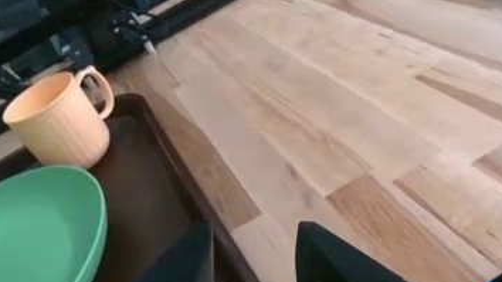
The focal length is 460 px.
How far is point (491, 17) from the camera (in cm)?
42.5
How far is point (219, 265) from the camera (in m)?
0.33
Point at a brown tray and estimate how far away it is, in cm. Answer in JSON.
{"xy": [158, 201], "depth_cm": 42.1}
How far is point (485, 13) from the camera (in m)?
0.43
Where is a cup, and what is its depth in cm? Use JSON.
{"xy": [50, 116], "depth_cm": 46.0}
